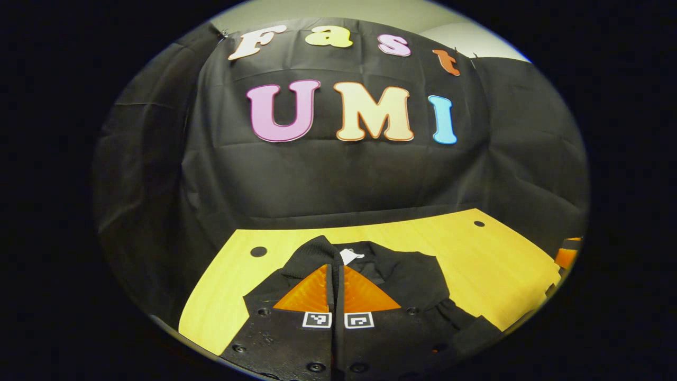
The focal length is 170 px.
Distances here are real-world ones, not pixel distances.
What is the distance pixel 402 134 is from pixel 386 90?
9.27 inches

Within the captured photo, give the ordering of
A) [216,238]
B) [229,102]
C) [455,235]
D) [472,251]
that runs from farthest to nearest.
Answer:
[216,238]
[229,102]
[455,235]
[472,251]

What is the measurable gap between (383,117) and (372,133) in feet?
0.324

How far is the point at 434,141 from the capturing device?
65.4 cm

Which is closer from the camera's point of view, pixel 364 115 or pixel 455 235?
pixel 455 235

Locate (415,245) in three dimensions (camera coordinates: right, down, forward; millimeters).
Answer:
(221, 172, 417)

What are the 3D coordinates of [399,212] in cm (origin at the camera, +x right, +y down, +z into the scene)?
(28.9, 10.8, 75.1)

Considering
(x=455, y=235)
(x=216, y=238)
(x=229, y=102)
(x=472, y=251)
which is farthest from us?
(x=216, y=238)

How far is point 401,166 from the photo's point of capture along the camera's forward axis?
2.249 feet

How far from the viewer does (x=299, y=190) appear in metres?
0.669

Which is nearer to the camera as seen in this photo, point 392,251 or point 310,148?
point 392,251

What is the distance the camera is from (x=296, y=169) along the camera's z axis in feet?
2.102

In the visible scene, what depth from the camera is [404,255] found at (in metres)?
0.361

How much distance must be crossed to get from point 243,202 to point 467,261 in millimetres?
849

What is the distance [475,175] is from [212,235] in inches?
56.78

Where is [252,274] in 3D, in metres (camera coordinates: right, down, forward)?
(-0.201, 0.219, 0.309)

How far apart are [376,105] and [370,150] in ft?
0.738

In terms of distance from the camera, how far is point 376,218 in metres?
0.756

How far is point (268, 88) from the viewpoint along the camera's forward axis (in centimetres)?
51.5

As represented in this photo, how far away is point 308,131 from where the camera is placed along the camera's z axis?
0.601 metres

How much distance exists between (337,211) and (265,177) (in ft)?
1.139

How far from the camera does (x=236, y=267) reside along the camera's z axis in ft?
1.063

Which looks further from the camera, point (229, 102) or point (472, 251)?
point (229, 102)
